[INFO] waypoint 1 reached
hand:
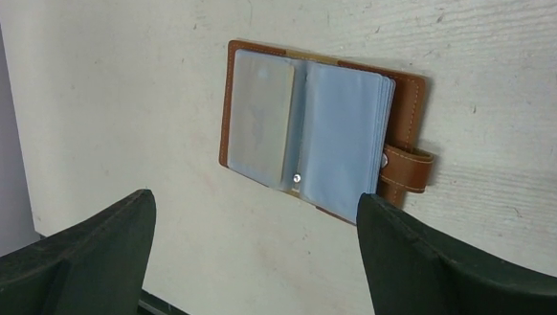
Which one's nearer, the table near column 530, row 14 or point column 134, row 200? point column 134, row 200
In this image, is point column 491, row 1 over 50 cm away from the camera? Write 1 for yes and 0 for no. 0
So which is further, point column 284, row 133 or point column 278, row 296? point column 278, row 296
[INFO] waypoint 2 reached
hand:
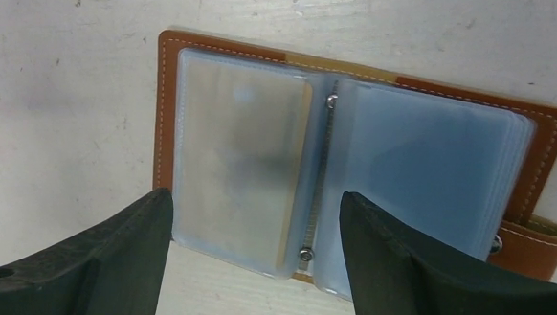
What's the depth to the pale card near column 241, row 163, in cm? 17.7
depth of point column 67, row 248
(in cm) 8.9
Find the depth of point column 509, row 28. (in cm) 14.1
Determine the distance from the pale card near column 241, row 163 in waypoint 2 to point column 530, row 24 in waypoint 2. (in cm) 11.7
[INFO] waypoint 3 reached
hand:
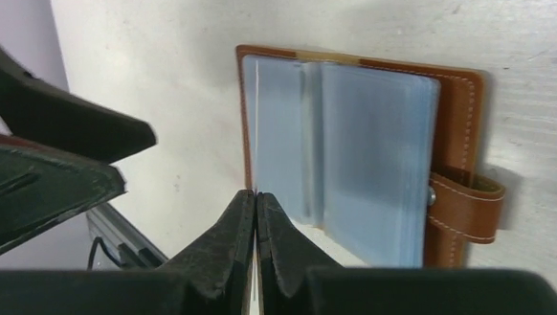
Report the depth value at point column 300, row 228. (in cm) 27.3
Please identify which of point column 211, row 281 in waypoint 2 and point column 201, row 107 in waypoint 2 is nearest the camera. point column 201, row 107 in waypoint 2
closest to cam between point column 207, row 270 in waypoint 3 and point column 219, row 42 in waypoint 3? point column 207, row 270 in waypoint 3
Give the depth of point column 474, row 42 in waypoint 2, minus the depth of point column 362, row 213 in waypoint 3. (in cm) -6.0
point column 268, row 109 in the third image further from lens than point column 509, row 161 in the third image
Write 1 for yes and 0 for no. 1
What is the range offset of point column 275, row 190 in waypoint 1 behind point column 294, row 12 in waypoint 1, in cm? 4.4
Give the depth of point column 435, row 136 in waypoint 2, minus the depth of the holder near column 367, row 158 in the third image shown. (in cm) -4.7
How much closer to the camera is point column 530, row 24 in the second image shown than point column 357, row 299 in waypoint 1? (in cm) 15.8
